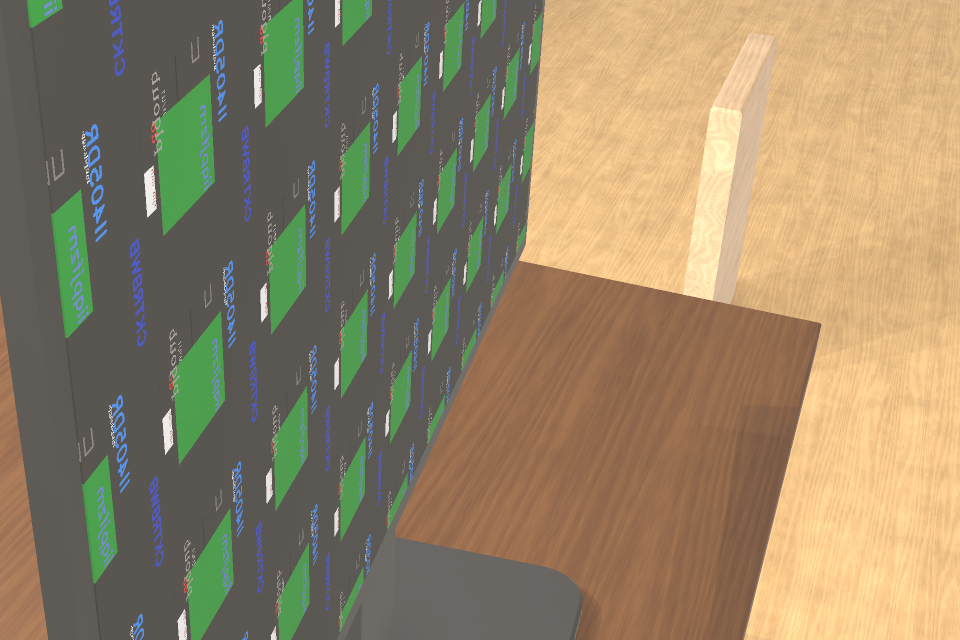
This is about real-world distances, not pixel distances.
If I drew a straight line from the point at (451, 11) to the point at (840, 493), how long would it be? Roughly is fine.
150cm
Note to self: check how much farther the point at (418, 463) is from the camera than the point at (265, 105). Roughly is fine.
29cm
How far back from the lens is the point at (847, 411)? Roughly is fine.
213cm
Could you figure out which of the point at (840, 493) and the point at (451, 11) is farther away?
the point at (840, 493)
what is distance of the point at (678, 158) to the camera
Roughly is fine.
287cm
